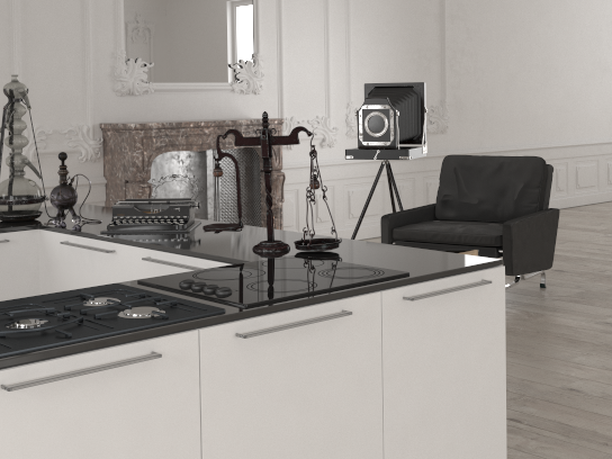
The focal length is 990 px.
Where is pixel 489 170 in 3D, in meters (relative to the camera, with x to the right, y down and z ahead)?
(1.36, -0.44, 7.32)

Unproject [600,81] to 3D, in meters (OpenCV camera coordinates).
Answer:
(3.77, -1.89, 12.60)

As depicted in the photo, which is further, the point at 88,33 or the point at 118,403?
the point at 88,33

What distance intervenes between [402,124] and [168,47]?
2081 millimetres

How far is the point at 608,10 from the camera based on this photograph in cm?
1261

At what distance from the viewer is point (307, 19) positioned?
916 cm

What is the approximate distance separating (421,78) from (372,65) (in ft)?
2.41

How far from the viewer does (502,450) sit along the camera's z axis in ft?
10.8

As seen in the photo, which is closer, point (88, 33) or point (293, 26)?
point (88, 33)

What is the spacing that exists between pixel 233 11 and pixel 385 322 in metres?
6.18

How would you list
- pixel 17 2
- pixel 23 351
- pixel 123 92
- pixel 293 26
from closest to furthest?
1. pixel 23 351
2. pixel 17 2
3. pixel 123 92
4. pixel 293 26

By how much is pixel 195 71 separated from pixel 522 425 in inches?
194

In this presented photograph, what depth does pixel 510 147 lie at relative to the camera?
11.4m

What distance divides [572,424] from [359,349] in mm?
1910

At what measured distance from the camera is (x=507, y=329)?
608cm

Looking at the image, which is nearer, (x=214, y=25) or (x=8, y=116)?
(x=8, y=116)

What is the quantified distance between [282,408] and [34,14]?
5.51m

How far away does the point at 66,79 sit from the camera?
298 inches

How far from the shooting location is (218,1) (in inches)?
333

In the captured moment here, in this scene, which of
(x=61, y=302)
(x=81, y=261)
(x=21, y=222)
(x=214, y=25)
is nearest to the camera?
(x=61, y=302)

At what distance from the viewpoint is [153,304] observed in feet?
8.56

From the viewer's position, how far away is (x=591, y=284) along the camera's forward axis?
7437mm

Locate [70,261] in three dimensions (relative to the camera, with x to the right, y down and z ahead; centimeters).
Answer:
(-97, 13, 415)
